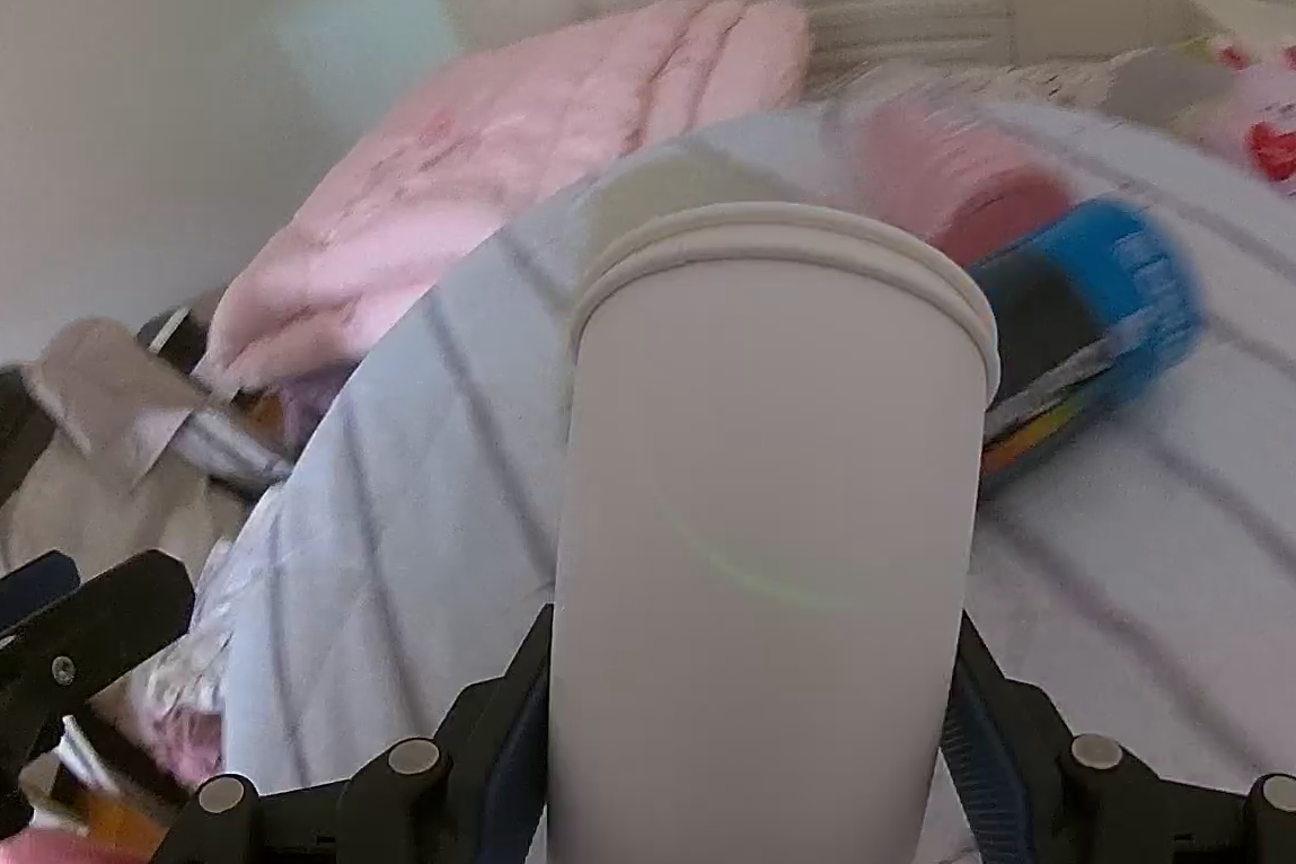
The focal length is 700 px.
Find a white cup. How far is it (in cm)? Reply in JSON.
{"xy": [764, 565], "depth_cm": 7.8}
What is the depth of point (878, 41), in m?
1.635
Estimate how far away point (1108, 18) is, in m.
1.411
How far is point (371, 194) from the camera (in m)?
0.948
